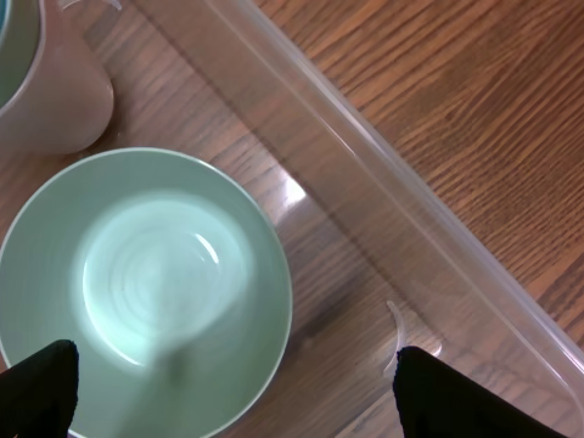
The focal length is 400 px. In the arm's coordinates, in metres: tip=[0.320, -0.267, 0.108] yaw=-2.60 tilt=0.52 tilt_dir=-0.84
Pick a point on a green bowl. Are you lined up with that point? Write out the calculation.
Green bowl: at (142, 273)
Where the gripper would land: (259, 299)
Gap right in the picture ≈ -0.065 m
Gap up in the picture ≈ 0.011 m
Picture right, in the arm's axes = (cos(yaw), sin(yaw)) = (cos(-2.60), sin(-2.60)) = (-0.857, -0.516)
Picture up, in the arm's axes = (-sin(yaw), cos(yaw)) = (0.516, -0.857)
Move = gap right × picture right + gap up × picture up = -0.065 × (-0.857, -0.516) + 0.011 × (0.516, -0.857) = (0.061, 0.024) m
Target = tip + move = (0.320, -0.267) + (0.061, 0.024) = (0.381, -0.243) m
Distance to move = √(0.061² + 0.024²) = 0.066 m
Lined up (within 0.02 m)? 0.066 ≥ 0.02, so no
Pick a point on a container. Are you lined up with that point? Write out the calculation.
Container: at (226, 99)
Where the gripper would land: (259, 299)
Gap right in the picture ≈ -0.020 m
Gap up in the picture ≈ 0.105 m
Picture right, in the arm's axes = (cos(yaw), sin(yaw)) = (cos(-2.60), sin(-2.60)) = (-0.857, -0.516)
Picture up, in the arm's axes = (-sin(yaw), cos(yaw)) = (0.516, -0.857)
Move = gap right × picture right + gap up × picture up = -0.020 × (-0.857, -0.516) + 0.105 × (0.516, -0.857) = (0.071, -0.080) m
Target = tip + move = (0.320, -0.267) + (0.071, -0.080) = (0.391, -0.347) m
Distance to move = √(0.071² + (-0.080)²) = 0.107 m
Lined up (within 0.02 m)? 0.107 ≥ 0.02, so no
